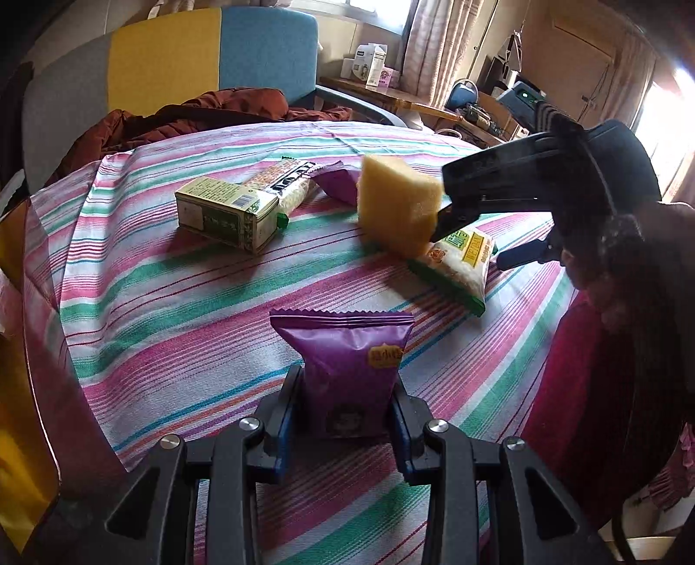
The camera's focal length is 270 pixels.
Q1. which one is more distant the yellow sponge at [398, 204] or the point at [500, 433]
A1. the yellow sponge at [398, 204]

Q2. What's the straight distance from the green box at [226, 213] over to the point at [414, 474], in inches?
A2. ~6.6 in

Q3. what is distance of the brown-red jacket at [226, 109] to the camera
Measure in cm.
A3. ~38.7 cm

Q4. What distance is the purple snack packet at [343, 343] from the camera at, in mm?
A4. ~90 mm

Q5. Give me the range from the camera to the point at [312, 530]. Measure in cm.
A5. ~8.1 cm

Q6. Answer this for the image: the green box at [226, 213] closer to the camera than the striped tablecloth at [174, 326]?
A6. no

